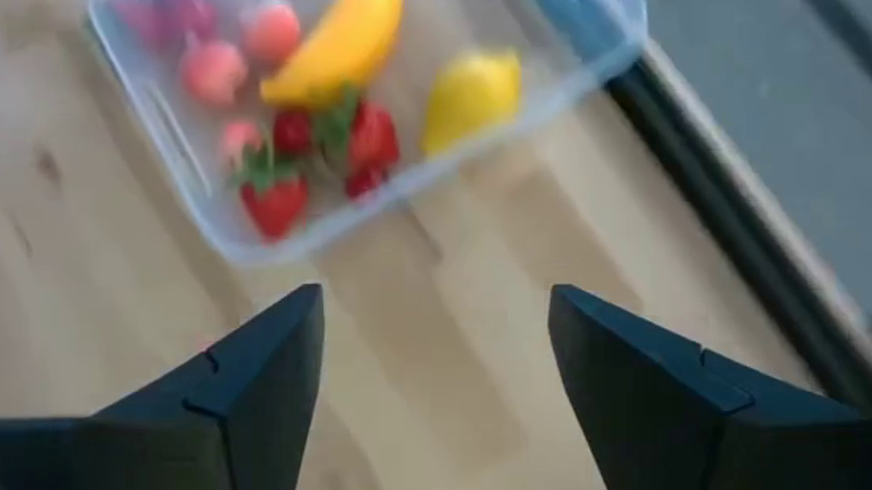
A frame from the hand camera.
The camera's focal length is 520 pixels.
Someone behind the camera has a finger on the small pink fruit at 211,67. Should I tell them to slide it left or right to reach the lemon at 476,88? Return JSON.
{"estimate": "right"}
Which side of the small pink fruit at 211,67 would I tap, right or left as seen in the image, to move it farther from the lemon? Return JSON.
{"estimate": "right"}
